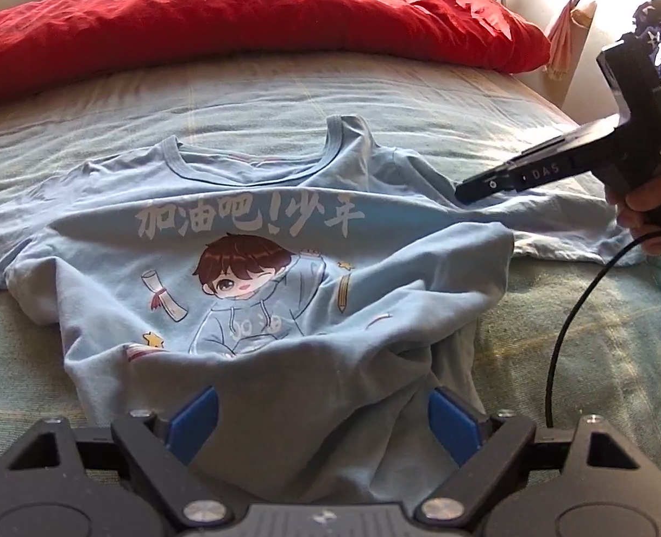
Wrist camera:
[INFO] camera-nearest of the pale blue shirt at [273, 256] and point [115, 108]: The pale blue shirt at [273, 256].
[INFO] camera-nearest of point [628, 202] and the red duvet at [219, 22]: Point [628, 202].
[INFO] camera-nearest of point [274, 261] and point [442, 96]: Point [274, 261].
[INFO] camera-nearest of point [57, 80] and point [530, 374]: Point [530, 374].
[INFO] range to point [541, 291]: 11.6 inches.
